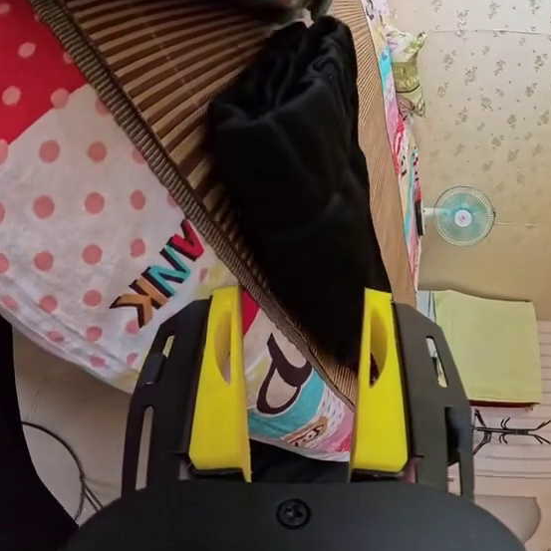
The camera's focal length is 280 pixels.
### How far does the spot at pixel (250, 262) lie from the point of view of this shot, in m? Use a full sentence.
From the viewpoint of this photo, the spot at pixel (250, 262) is 0.218 metres away.

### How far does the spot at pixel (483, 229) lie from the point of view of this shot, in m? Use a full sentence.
From the viewpoint of this photo, the spot at pixel (483, 229) is 1.510 metres away.

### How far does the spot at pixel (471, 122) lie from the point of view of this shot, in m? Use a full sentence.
From the viewpoint of this photo, the spot at pixel (471, 122) is 1.343 metres away.

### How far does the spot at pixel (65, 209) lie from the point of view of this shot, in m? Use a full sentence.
From the viewpoint of this photo, the spot at pixel (65, 209) is 0.108 metres away.

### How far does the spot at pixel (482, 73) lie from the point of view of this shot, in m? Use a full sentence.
From the viewpoint of this photo, the spot at pixel (482, 73) is 1.091 metres away.

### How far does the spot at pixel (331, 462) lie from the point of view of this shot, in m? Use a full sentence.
From the viewpoint of this photo, the spot at pixel (331, 462) is 0.512 metres away.

